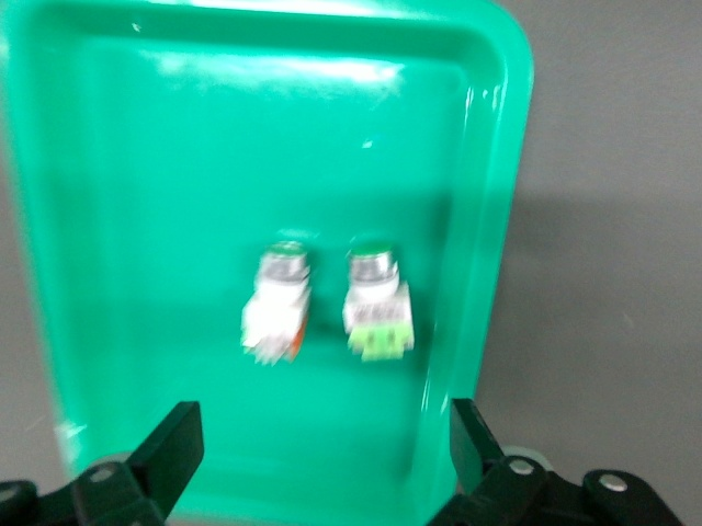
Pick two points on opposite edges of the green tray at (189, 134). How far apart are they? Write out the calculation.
Real span ≈ 26.6 cm
Opposite edges: (27, 263), (498, 263)
Apparent span = 498 − 27 = 471 px
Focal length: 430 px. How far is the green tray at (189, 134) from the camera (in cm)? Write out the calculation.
Distance from the camera = focal length × real span / apparent span = 430 × 26.6 / 471 = 24.3 cm
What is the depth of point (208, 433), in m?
0.315
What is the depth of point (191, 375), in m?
0.299
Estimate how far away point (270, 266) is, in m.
0.243
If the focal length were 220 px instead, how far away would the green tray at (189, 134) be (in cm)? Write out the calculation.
Distance from the camera = focal length × real span / apparent span = 220 × 26.6 / 471 = 12.4 cm
